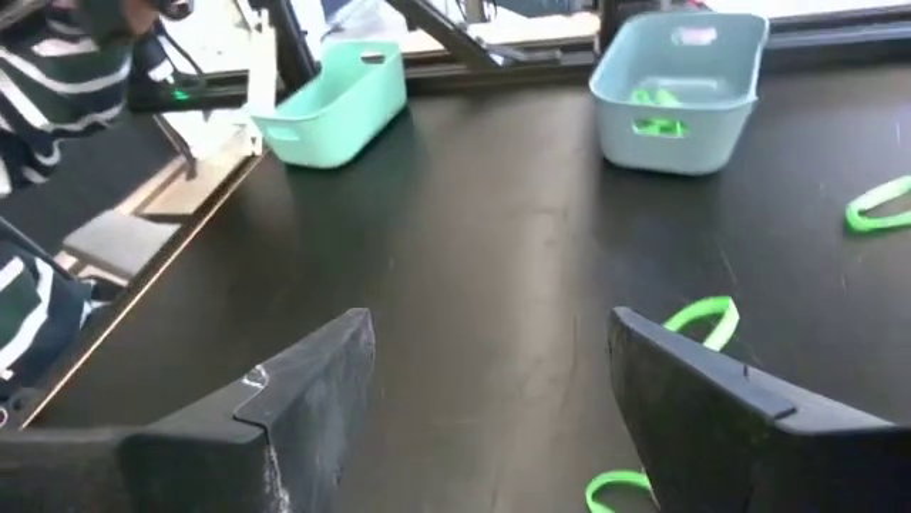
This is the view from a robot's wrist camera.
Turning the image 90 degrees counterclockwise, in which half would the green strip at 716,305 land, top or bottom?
top

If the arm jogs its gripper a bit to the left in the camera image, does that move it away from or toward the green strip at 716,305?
away from

